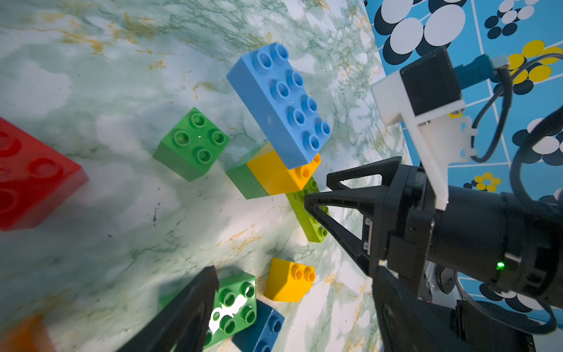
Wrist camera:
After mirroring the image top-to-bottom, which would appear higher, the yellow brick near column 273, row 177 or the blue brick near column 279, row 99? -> The yellow brick.
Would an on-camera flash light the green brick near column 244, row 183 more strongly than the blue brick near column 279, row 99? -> No.
